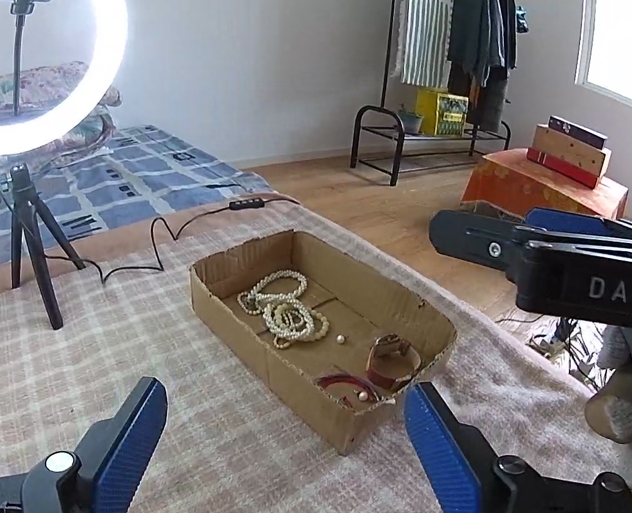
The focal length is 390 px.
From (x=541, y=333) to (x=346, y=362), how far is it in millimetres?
908

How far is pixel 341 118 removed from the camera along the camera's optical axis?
2.282 metres

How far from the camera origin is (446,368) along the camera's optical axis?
404 millimetres

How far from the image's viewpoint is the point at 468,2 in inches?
72.68

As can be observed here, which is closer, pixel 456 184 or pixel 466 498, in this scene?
pixel 466 498

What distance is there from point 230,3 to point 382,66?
1126 mm

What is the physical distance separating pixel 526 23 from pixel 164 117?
2715mm

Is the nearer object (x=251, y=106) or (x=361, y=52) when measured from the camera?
(x=251, y=106)

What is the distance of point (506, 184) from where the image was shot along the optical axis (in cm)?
158.0

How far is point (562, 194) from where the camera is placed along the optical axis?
1378 millimetres

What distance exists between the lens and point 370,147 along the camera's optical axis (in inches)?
96.18

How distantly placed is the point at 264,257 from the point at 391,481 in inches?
12.41

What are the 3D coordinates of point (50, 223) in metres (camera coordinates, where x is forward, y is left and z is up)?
(0.422, 0.348, 0.051)

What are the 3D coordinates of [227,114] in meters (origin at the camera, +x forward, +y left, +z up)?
(1.806, 0.427, 0.716)

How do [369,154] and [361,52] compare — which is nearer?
[361,52]

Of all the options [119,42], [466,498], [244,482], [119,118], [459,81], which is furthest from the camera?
[459,81]

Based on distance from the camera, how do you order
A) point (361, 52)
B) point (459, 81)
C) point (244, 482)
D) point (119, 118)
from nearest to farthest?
1. point (244, 482)
2. point (119, 118)
3. point (361, 52)
4. point (459, 81)

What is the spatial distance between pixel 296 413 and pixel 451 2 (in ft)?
8.010

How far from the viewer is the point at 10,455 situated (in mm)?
228

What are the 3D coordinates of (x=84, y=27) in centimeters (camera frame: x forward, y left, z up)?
(115.8, 91.0, 96.8)

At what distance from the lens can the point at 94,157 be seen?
1062 millimetres

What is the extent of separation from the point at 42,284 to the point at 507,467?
19.44 inches

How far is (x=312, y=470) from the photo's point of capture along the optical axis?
0.284m
